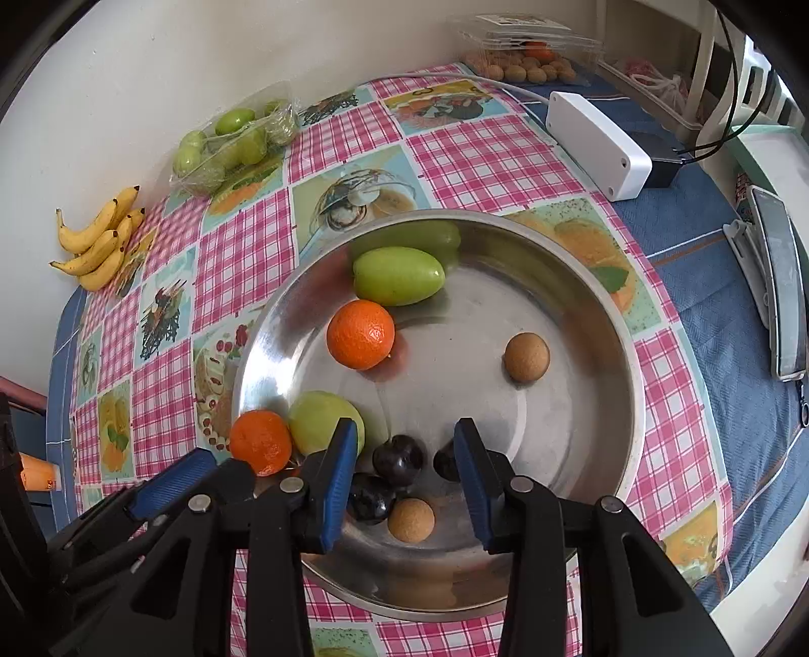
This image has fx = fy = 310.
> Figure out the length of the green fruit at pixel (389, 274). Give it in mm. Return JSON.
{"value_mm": 53}
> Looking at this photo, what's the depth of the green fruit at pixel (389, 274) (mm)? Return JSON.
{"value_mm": 175}
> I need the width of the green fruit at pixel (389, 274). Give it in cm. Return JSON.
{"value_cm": 3.5}
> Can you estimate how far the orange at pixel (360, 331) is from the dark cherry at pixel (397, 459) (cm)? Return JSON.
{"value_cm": 7.1}
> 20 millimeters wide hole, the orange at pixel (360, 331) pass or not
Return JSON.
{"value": false}
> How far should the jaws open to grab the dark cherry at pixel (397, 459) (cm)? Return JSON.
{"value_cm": 2.6}
